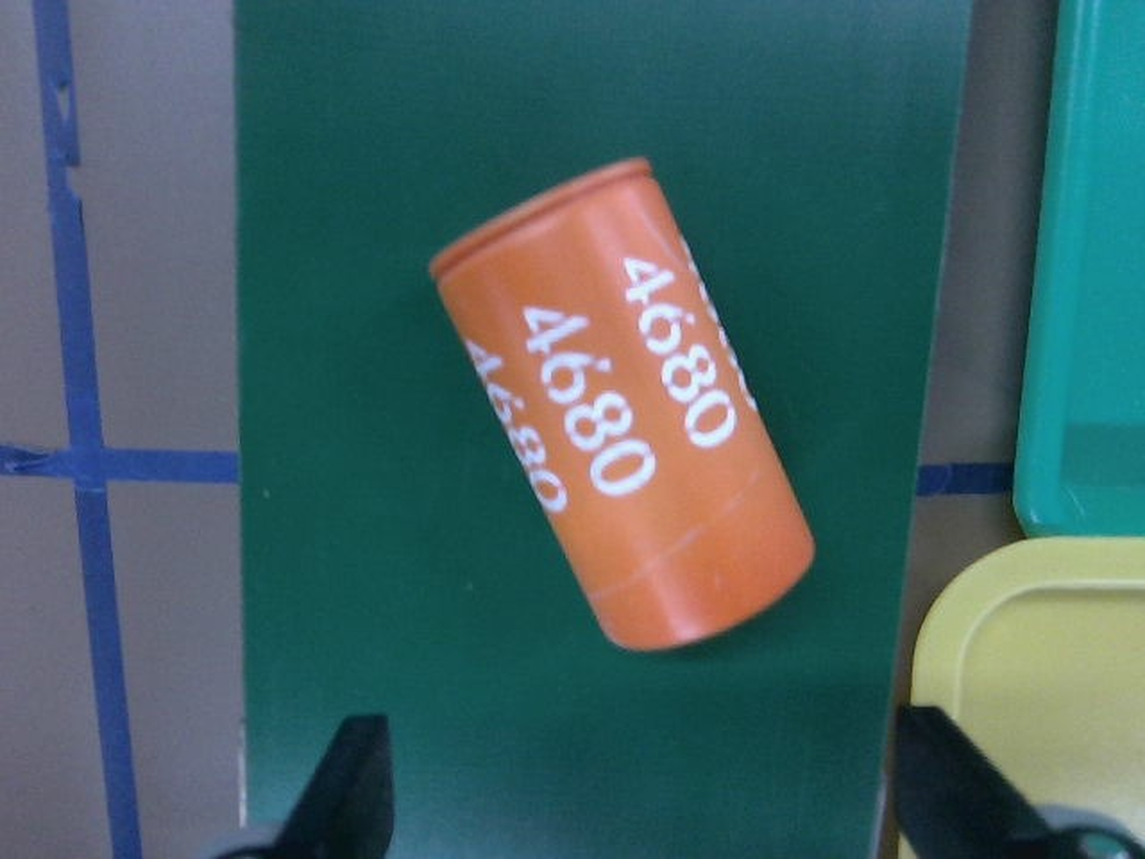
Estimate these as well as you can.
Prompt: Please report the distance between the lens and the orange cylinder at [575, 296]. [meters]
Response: I'd estimate 0.146 meters.

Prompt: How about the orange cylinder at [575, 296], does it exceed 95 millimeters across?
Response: no

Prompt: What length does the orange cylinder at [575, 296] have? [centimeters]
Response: Best guess, 8.6 centimeters.

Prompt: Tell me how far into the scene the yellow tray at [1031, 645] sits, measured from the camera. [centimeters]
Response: 26.4 centimeters from the camera.

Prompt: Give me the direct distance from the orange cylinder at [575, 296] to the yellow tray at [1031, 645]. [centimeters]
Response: It comes to 20.8 centimeters.

